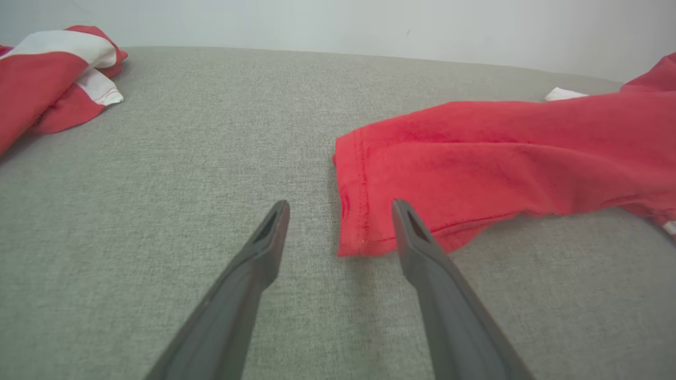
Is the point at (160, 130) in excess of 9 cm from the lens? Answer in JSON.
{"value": true}
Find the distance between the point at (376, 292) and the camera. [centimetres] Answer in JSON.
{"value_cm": 13.7}
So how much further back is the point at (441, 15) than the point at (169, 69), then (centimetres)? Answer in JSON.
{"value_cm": 22.8}
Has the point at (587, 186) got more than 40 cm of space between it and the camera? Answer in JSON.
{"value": false}
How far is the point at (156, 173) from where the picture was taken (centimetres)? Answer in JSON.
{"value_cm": 16.7}
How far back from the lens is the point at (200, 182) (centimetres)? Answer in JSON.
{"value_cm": 16.6}
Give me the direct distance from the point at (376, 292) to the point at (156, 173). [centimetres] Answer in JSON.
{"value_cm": 15.9}
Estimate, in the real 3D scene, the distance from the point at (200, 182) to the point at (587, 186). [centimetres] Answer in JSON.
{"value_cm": 24.6}
